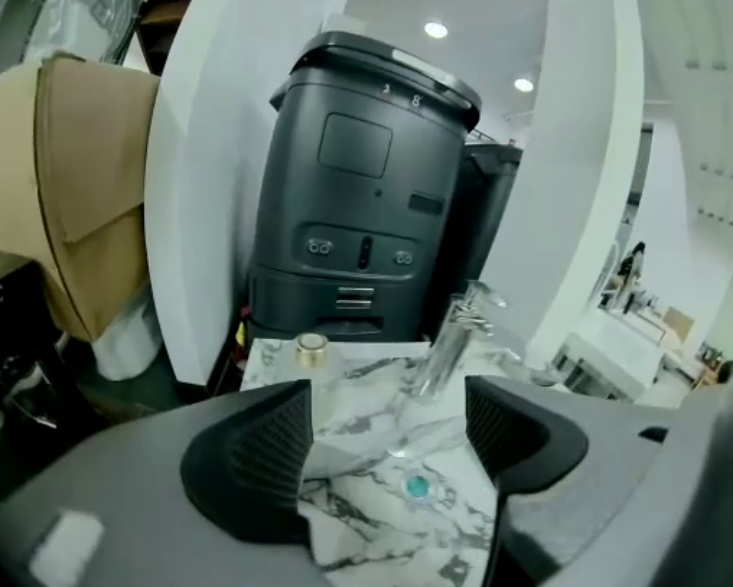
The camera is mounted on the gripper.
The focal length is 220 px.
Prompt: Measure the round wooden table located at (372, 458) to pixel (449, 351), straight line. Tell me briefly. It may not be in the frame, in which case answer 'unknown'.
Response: unknown

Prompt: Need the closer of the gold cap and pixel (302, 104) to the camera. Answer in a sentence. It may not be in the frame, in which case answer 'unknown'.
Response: Weighing the gold cap against pixel (302, 104) for camera distance, the nearer is the gold cap.

